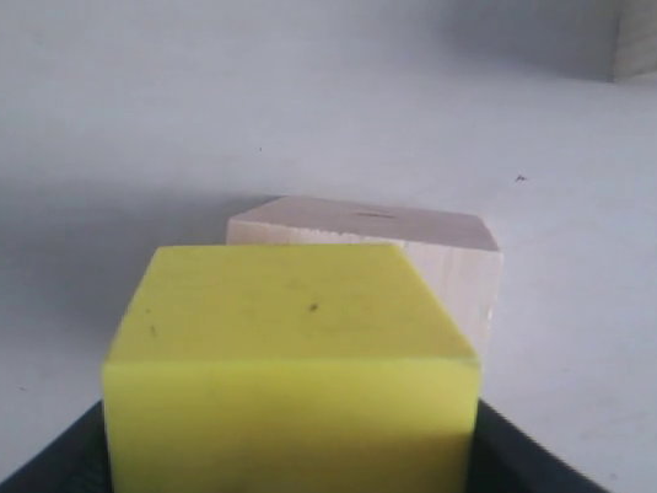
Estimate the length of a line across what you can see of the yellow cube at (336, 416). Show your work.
Actual span ≈ 5.5 cm
Opposite edges: (104, 416), (475, 416)
Apparent span = 475 - 104 = 371 px
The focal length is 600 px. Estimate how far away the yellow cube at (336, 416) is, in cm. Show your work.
Depth = focal length × actual span / apparent span = 600 × 5.5 / 371 = 8.9 cm
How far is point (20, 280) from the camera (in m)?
0.303
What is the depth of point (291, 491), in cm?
9.3
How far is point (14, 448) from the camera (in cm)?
32.7
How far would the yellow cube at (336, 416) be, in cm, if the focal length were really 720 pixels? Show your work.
Depth = focal length × actual span / apparent span = 720 × 5.5 / 371 = 10.7 cm
